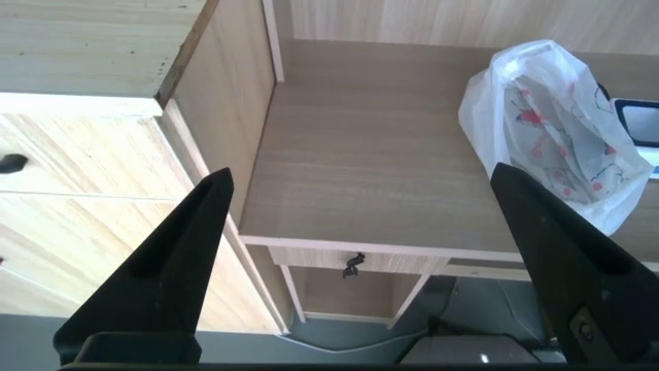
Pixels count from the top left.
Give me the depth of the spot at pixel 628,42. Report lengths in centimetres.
Seen from the camera, the spot at pixel 628,42 lies at a depth of 66.7 centimetres.
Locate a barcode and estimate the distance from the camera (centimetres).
I'd need a view that shows the barcode, and this one doesn't.
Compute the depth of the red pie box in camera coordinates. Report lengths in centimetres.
I don't see the red pie box anywhere in the frame.
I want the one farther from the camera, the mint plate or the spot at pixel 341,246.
I can't spot any mint plate.
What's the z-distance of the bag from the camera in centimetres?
The bag lies at roughly 56.6 centimetres from the camera.
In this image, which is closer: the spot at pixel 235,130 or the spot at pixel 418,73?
Looking at the spot at pixel 235,130 and the spot at pixel 418,73, what sits nearer the lens is the spot at pixel 235,130.
